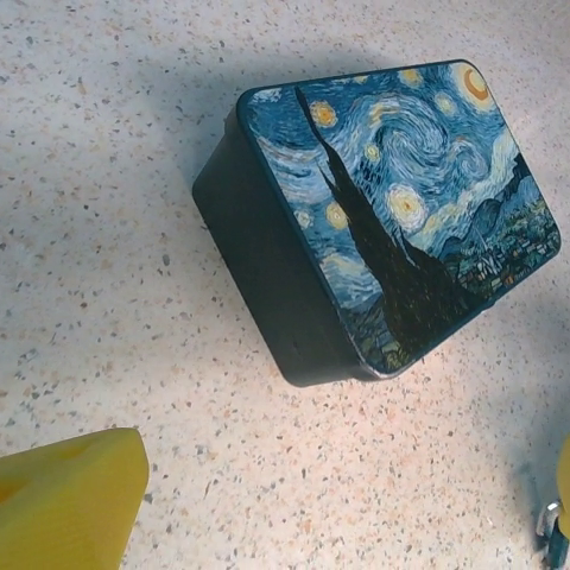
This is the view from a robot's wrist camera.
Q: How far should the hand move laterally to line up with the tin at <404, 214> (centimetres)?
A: 2.4 cm to the right
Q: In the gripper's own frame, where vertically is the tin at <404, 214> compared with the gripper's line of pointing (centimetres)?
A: 0.5 cm up
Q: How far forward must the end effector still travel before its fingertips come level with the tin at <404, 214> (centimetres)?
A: 13.5 cm
